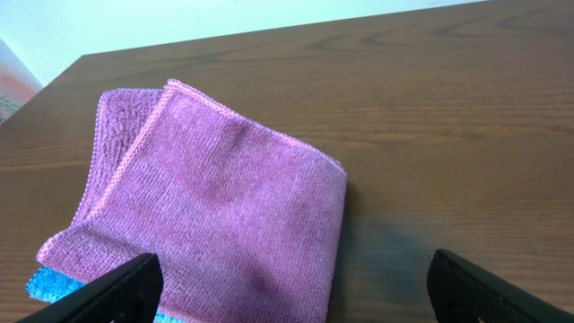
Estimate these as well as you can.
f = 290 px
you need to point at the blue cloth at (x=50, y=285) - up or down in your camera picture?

Down, in the image.

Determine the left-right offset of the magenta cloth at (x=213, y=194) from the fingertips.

4.4 centimeters to the left.

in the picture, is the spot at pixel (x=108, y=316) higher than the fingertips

No.

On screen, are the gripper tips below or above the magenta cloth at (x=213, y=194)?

The gripper tips appear below the magenta cloth at (x=213, y=194) in the image.

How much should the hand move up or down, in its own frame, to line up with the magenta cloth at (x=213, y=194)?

It's 2.1 centimeters down.

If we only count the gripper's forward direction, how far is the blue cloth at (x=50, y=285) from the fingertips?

Roughly 4.9 centimeters.

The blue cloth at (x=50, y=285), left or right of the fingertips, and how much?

14.0 centimeters to the left, approximately.

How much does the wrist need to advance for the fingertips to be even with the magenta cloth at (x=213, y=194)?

The magenta cloth at (x=213, y=194): 7.6 centimeters.

